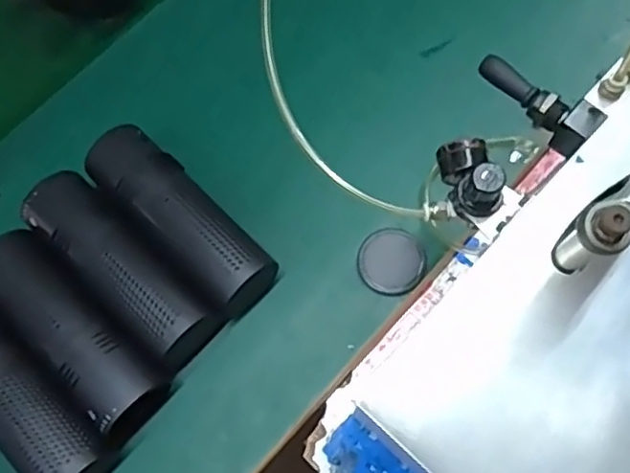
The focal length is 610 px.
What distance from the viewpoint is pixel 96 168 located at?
465 millimetres

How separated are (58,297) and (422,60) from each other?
1.146ft

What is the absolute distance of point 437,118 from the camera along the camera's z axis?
52.8 cm

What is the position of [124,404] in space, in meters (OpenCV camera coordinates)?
(-0.125, 0.110, 0.403)

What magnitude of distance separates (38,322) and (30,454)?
0.281ft

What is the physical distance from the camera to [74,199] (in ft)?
1.582

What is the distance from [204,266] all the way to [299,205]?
0.109 metres

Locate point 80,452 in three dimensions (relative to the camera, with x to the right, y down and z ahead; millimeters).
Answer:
(-151, 139, 396)

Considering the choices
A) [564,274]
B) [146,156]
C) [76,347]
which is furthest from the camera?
[146,156]

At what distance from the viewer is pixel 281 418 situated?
0.444m

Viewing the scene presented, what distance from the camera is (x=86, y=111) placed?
0.508 meters

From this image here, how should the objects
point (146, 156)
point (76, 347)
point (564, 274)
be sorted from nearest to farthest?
point (564, 274)
point (76, 347)
point (146, 156)

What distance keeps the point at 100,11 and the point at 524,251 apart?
46.0 cm

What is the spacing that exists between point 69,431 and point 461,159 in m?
0.309

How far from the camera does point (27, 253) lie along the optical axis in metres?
0.445

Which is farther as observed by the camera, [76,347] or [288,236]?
[288,236]

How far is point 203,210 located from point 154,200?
1.44 inches

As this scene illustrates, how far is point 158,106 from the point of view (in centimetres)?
51.8

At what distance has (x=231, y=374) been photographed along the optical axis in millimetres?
458

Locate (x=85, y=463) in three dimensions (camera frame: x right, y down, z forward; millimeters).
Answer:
(-147, 145, 393)

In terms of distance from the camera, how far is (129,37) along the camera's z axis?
552 mm

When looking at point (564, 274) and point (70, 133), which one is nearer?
point (564, 274)
